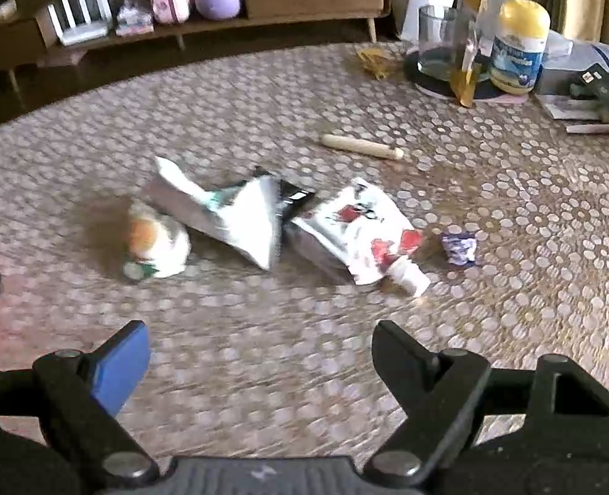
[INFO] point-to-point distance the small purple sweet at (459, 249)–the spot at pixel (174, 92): 15.6 in.
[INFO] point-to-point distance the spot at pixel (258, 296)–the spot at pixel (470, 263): 6.3 in.
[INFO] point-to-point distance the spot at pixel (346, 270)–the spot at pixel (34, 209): 12.3 in.
